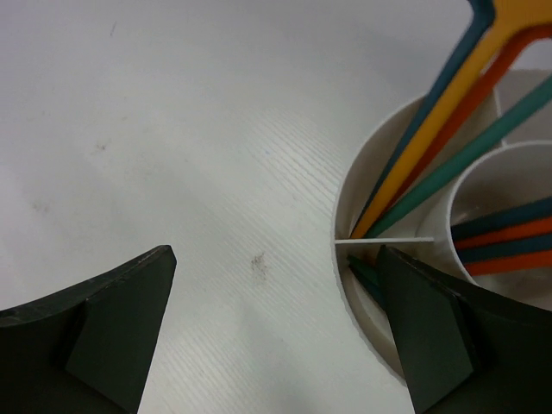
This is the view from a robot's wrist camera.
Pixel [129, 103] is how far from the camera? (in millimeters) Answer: 326 mm
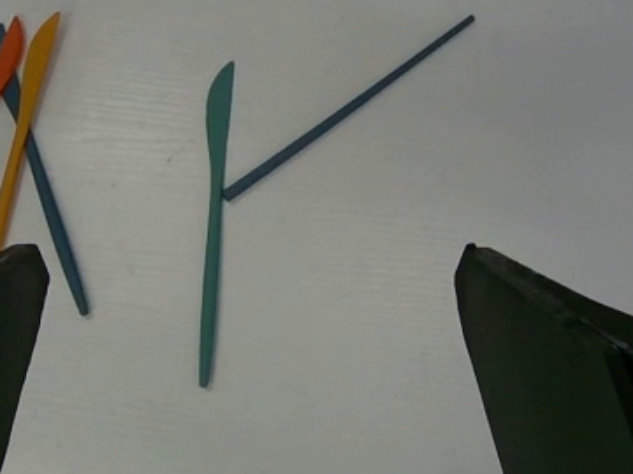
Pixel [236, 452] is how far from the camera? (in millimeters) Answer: 386 mm
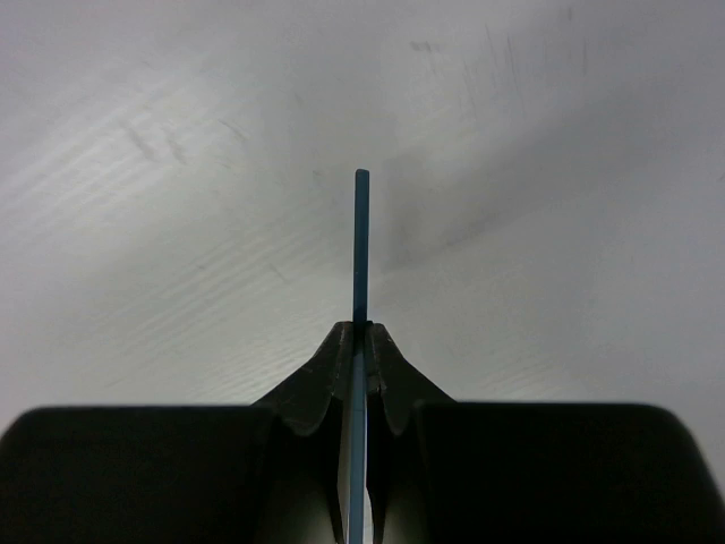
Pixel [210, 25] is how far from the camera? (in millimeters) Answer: 137 mm
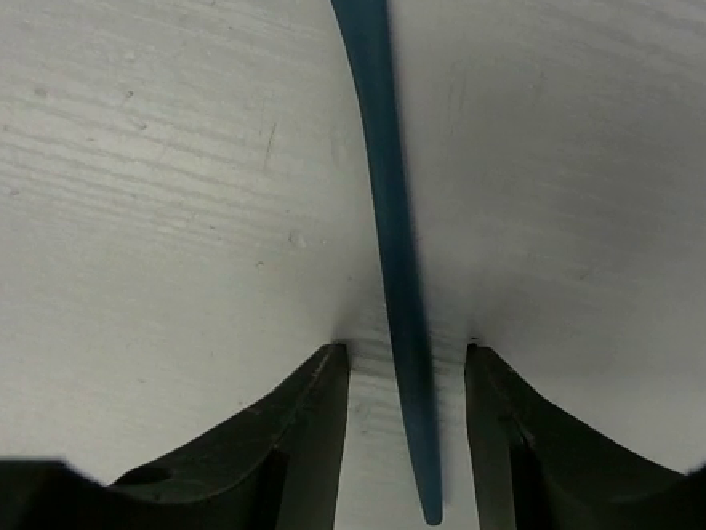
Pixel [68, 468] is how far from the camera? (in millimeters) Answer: 39 mm
